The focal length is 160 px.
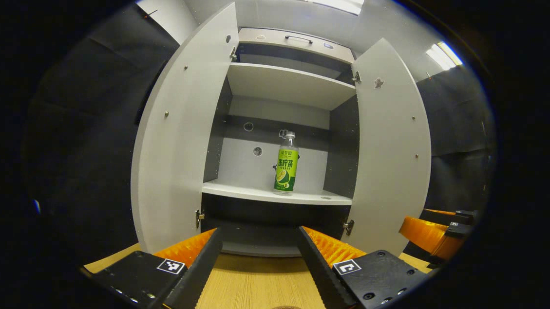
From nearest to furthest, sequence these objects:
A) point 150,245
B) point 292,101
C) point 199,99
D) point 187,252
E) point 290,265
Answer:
point 187,252, point 150,245, point 199,99, point 290,265, point 292,101

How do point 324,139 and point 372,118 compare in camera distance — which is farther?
point 324,139

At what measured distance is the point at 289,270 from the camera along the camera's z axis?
0.446 meters

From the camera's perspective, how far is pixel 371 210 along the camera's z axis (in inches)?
13.60

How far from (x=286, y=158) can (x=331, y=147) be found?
347mm

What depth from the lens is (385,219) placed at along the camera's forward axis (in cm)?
28.4

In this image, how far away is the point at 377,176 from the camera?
359 mm

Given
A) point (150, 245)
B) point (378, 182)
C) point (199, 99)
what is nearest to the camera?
point (150, 245)

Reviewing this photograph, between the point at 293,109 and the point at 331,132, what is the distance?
223 millimetres

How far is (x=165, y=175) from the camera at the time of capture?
0.184 meters

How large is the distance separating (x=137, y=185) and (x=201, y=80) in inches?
10.18

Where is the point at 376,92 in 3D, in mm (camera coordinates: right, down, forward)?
(326, -224, 379)

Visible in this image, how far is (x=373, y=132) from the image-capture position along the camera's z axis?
401 millimetres

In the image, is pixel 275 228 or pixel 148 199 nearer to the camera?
pixel 148 199

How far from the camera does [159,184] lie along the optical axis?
167 mm

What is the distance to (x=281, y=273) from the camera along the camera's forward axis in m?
0.420

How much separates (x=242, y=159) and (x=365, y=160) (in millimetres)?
493

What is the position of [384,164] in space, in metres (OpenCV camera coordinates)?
(0.294, 0.025, 0.341)

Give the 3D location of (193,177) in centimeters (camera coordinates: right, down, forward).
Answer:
(-18.0, 5.7, 30.8)

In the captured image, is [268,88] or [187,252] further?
[268,88]

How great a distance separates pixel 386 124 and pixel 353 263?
42.2cm

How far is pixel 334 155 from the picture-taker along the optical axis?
65.7cm

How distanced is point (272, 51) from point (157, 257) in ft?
2.470
